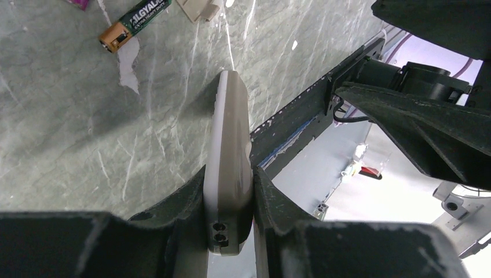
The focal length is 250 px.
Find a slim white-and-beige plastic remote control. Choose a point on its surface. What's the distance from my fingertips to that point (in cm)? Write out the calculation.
Where the fingertips would meet: pixel (234, 170), depth ≈ 14.9 cm
Slim white-and-beige plastic remote control: pixel (229, 145), depth ≈ 11.7 cm
Ahead = object depth − fingertip depth = 11.7 − 14.9 = -3.2 cm
Right of the fingertips ≈ -0.1 cm
Down from the fingertips ≈ -1.5 cm
Total distance = √(ahead² + right² + down²) = √((-3.2)² + (-0.1)² + (-1.5)²) = 3.5 cm
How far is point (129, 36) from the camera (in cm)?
12.6
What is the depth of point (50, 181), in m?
0.138
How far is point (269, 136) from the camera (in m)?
0.310
